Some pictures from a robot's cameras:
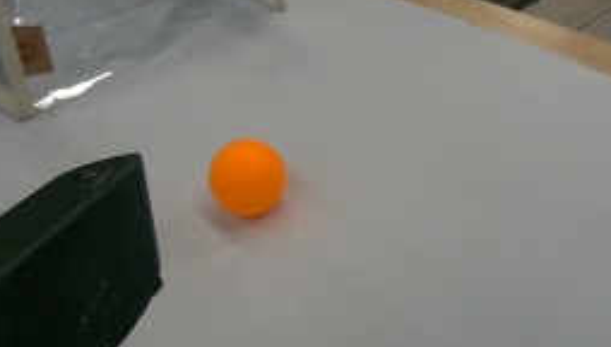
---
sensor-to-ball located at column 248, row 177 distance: 10.5 inches
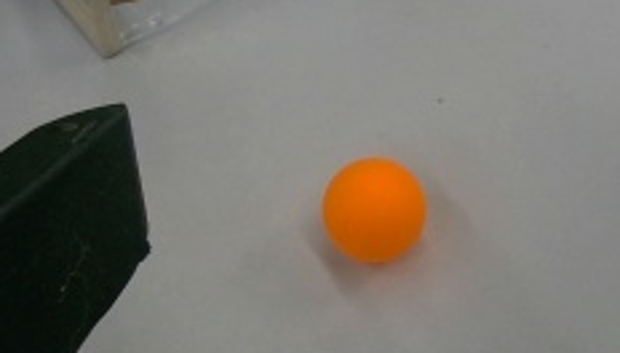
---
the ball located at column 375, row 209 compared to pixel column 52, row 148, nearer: Pixel column 52, row 148
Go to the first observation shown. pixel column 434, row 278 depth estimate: 9.7 inches
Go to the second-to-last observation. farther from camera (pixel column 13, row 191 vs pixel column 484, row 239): Pixel column 13, row 191
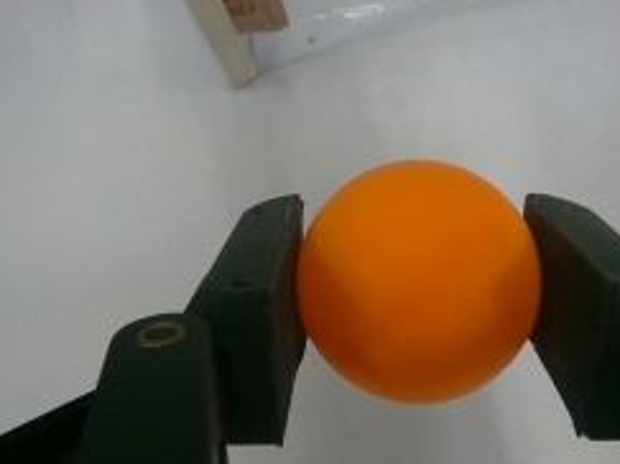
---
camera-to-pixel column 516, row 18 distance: 7.6 inches
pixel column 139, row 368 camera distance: 2.7 inches
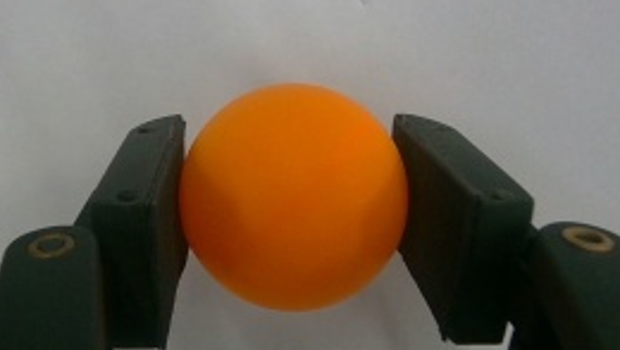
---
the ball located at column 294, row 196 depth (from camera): 3.4 inches
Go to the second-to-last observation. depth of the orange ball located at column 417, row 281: 3.4 inches
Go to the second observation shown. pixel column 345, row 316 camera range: 8.8 inches
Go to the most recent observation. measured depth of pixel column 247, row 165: 3.5 inches
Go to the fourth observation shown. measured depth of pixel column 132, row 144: 3.6 inches
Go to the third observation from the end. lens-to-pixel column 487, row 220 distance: 9.4 inches
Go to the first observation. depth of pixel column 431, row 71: 15.7 inches
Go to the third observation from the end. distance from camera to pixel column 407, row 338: 8.5 inches
